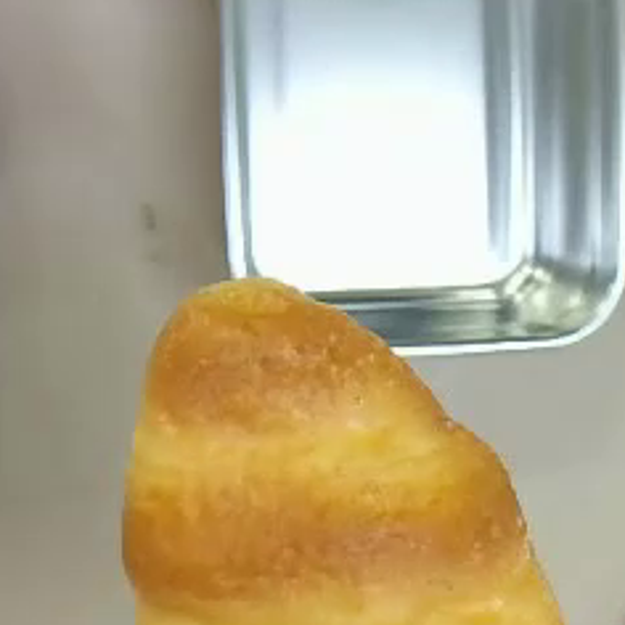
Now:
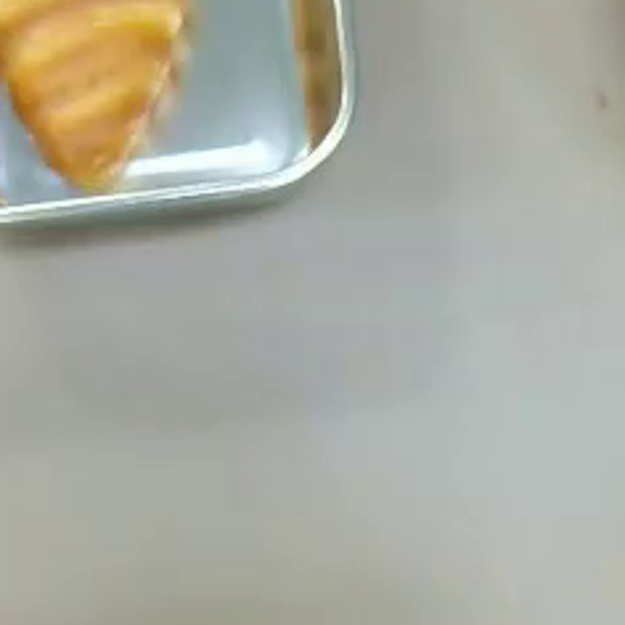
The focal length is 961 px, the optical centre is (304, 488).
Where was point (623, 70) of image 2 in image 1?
[183, 186]
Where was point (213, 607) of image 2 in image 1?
out of view
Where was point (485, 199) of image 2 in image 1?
[25, 325]
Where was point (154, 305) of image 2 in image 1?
out of view
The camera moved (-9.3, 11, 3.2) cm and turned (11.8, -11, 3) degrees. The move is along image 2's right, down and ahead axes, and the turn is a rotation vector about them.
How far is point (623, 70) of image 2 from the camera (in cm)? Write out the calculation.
Same point in image 1: (183, 186)
Lens distortion: too large to triangulate
Estimated depth ≈ 29.8 cm
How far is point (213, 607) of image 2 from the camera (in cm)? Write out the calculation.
Same point in image 1: out of view, so can't triangulate
Estimated depth ≈ 30.8 cm
